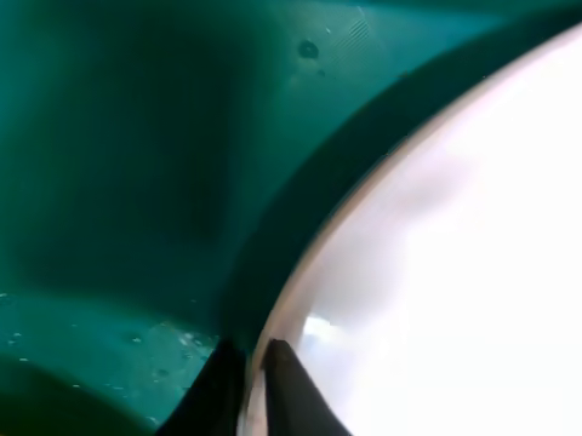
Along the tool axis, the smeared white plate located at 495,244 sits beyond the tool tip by 11 mm.
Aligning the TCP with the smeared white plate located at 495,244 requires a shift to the right.
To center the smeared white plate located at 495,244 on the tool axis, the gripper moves 58 mm to the right and 26 mm up.
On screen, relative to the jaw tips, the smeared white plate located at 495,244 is higher.
